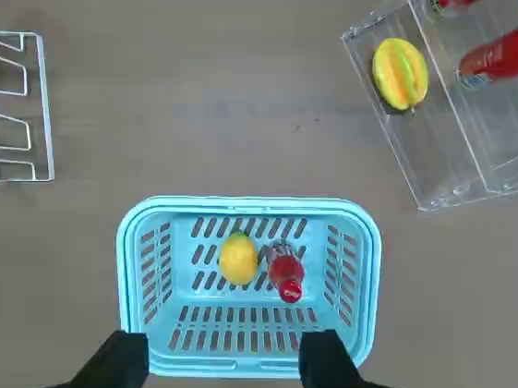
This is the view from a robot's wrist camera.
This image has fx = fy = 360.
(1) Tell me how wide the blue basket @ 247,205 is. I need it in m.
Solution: 0.323 meters
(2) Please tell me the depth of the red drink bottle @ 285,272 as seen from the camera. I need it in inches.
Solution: 18.3 inches
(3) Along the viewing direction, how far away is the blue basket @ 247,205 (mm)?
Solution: 427 millimeters
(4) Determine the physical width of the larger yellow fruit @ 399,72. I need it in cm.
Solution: 7.9 centimeters
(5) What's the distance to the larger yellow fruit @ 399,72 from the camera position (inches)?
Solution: 19.9 inches
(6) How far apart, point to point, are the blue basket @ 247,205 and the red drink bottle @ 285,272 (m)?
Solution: 0.105 meters
